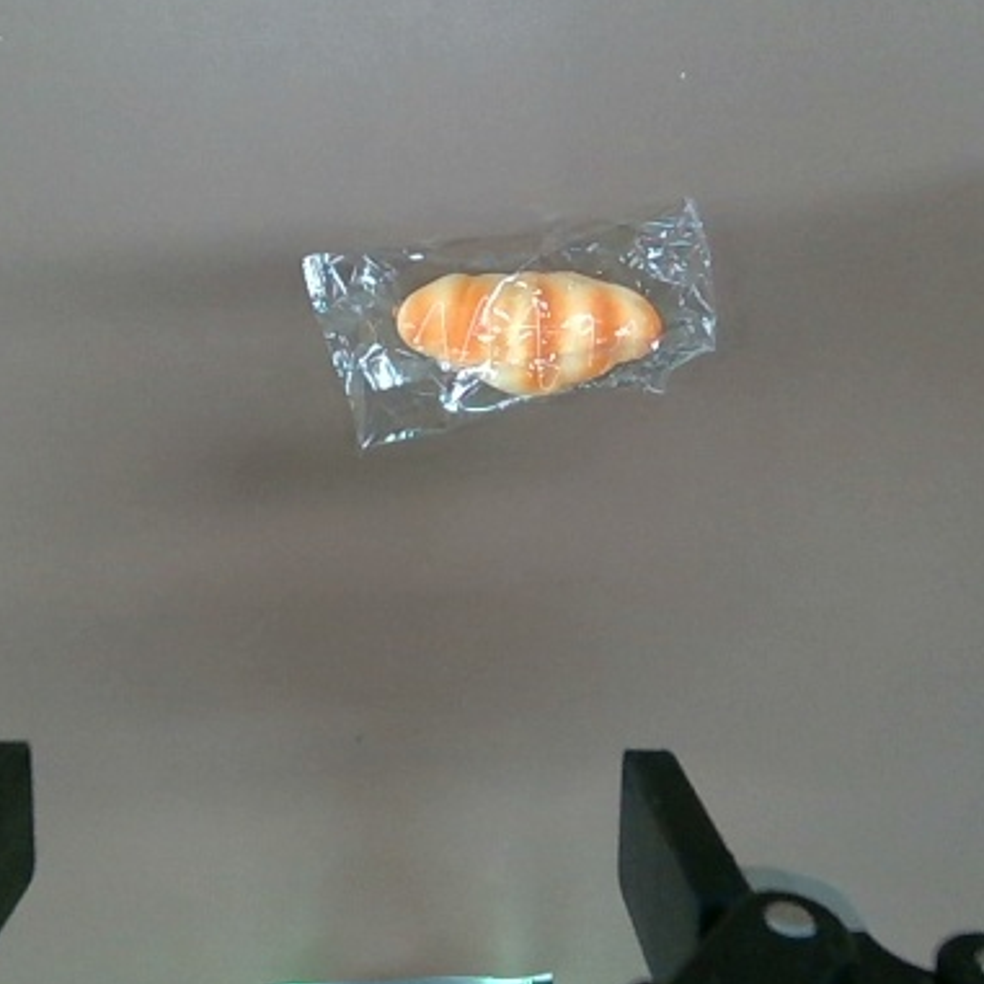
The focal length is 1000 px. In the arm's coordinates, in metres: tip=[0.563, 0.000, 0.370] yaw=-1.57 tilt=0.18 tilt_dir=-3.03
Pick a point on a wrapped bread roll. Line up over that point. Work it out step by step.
Wrapped bread roll: at (530, 326)
Going straight down, the gripper lands at: (348, 245)
Gap right in the picture ≈ 0.089 m
Gap up in the picture ≈ -0.034 m
Picture right, in the arm's axes = (cos(yaw), sin(yaw)) = (cos(-1.57), sin(-1.57)) = (0.001, -1.000)
Picture up, in the arm's axes = (-sin(yaw), cos(yaw)) = (1.000, 0.001)
Move = gap right * picture right + gap up * picture up = 0.089 * (0.001, -1.000) + (-0.034) * (1.000, 0.001) = (-0.034, -0.089) m
New position = tip + move = (0.563, 0.000) + (-0.034, -0.089) = (0.529, -0.089) m
Distance to move = sqrt((-0.034)^2 + (-0.089)^2) = 0.095 m
Lined up already (within 0.02 m)? 0.095 >= 0.02, so no
